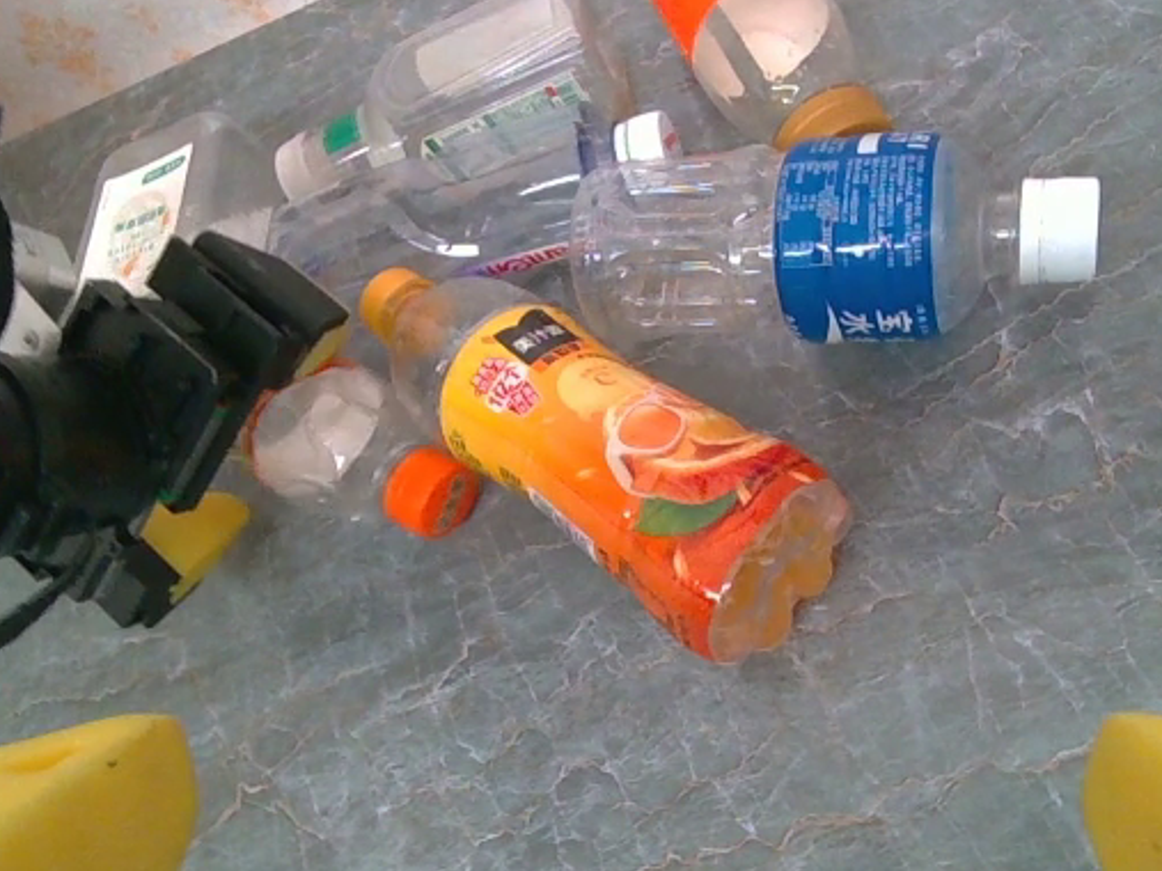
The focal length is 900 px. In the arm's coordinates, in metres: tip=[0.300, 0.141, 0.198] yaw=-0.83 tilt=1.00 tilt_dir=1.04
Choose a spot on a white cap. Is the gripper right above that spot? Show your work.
White cap: at (1060, 232)
Where the gripper would land: (920, 832)
Gap right in the image ≈ 0.065 m
Gap up in the image ≈ 0.150 m
Image right, in the arm's axes = (cos(yaw), sin(yaw)) = (cos(-0.83), sin(-0.83)) = (0.675, -0.738)
Image up, in the arm's axes = (-sin(yaw), cos(yaw)) = (0.738, 0.675)
Move = gap right × image right + gap up × image up = 0.065 × (0.675, -0.738) + 0.150 × (0.738, 0.675) = (0.155, 0.053) m
Goal = tip + move = (0.300, 0.141) + (0.155, 0.053) = (0.455, 0.194) m
Length of the move = √(0.155² + 0.053²) = 0.164 m
Lined up (within 0.02 m)? 0.164 ≥ 0.02, so no
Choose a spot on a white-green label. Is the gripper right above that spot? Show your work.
White-green label: at (507, 134)
Where the gripper would land: (920, 832)
Gap right in the image ≈ -0.121 m
Gap up in the image ≈ 0.263 m
Image right, in the arm's axes = (cos(yaw), sin(yaw)) = (cos(-0.83), sin(-0.83)) = (0.675, -0.738)
Image up, in the arm's axes = (-sin(yaw), cos(yaw)) = (0.738, 0.675)
Move = gap right × image right + gap up × image up = -0.121 × (0.675, -0.738) + 0.263 × (0.738, 0.675) = (0.112, 0.267) m
Goal = tip + move = (0.300, 0.141) + (0.112, 0.267) = (0.412, 0.408) m
Length of the move = √(0.112² + 0.267²) = 0.290 m
Lined up (within 0.02 m)? 0.290 ≥ 0.02, so no
